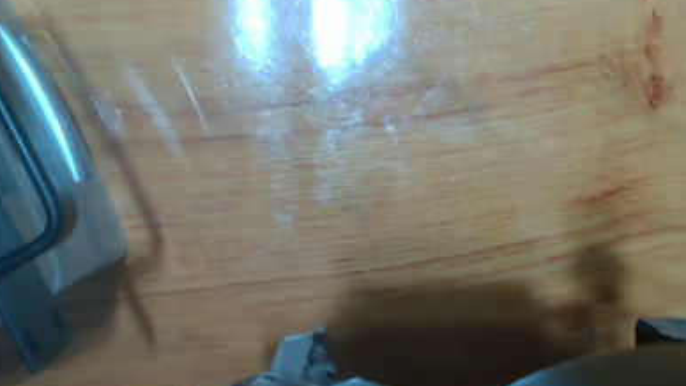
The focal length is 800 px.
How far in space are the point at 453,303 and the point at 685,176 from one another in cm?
14.0

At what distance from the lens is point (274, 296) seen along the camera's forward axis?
0.431 m

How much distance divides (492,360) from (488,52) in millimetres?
164

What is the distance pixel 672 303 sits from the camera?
1.416ft

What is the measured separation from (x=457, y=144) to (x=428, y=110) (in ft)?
0.077

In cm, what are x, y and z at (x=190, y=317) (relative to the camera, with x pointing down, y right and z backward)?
(6.7, -8.2, -43.2)

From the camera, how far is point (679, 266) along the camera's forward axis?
1.411ft

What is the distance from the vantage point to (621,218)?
0.428 meters

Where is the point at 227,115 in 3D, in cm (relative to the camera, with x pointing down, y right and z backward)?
(-4.1, -6.2, -42.4)

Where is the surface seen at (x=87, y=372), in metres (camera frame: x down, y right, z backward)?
(0.096, -0.137, -0.435)

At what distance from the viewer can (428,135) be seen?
0.425m

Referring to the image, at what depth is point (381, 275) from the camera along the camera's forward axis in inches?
16.96

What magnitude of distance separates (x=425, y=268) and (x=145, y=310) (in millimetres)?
151

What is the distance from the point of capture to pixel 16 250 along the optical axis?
0.867 ft

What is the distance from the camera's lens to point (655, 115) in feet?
1.390

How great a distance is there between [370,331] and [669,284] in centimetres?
16.1

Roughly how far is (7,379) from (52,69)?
0.549 ft

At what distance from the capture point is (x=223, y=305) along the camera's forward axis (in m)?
0.432
